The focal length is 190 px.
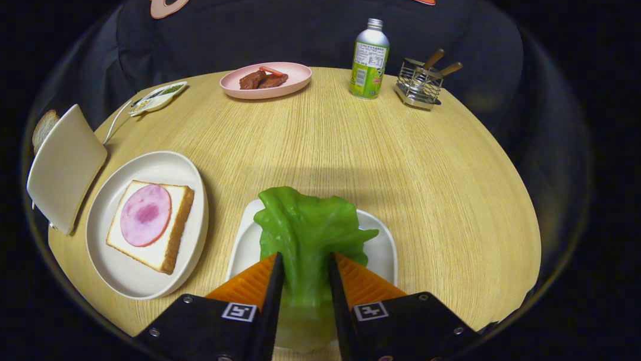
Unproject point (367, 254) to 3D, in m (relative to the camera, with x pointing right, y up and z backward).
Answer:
(0.043, -0.076, -0.160)

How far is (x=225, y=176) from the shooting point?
21.5cm

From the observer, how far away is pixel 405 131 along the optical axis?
0.936ft

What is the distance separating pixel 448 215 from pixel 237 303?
23.3 centimetres

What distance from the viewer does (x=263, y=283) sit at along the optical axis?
0.096 m

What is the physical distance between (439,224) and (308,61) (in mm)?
618

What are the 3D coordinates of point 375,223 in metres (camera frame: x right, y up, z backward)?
(0.048, -0.043, -0.162)

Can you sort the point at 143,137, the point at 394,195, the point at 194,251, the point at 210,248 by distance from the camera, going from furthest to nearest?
the point at 143,137
the point at 394,195
the point at 210,248
the point at 194,251

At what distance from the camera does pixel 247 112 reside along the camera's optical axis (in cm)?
30.0

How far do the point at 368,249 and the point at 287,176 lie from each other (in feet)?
0.413

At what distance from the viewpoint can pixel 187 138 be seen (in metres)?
0.256

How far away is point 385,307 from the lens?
65mm

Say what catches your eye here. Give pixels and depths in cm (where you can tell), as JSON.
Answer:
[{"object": "white tray", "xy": [381, 250], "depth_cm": 15.6}, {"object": "green-labelled bottle", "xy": [369, 59], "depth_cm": 26.5}, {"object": "wire holder", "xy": [418, 81]}, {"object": "table", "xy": [444, 182], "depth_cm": 22.7}, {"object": "small dish", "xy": [158, 98], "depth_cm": 33.1}, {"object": "pink plate", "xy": [296, 78]}]

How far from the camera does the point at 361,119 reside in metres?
0.298

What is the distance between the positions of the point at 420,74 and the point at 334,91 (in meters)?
0.181

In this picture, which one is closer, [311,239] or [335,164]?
[311,239]

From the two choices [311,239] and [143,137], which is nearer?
[311,239]

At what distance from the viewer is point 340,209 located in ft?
0.505
